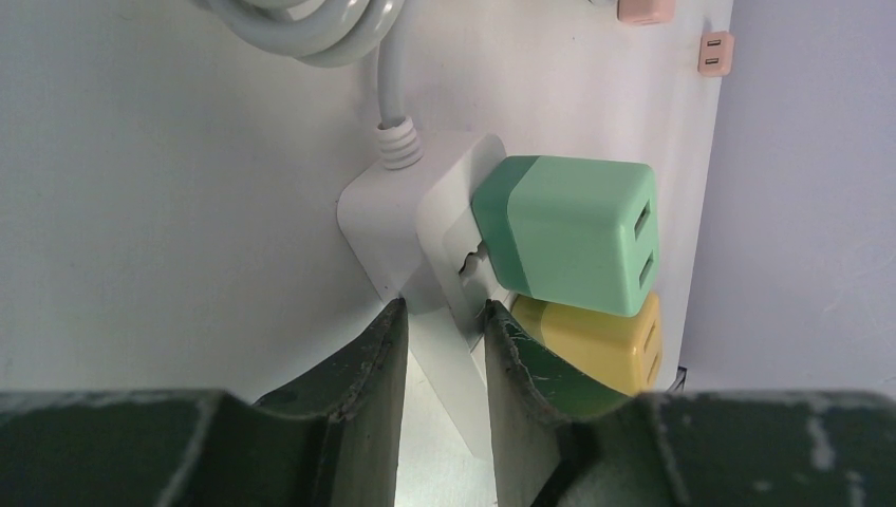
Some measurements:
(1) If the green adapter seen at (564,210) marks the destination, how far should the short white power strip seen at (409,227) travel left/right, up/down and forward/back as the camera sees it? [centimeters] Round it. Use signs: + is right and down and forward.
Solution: (4, 0, 0)
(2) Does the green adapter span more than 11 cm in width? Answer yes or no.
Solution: No
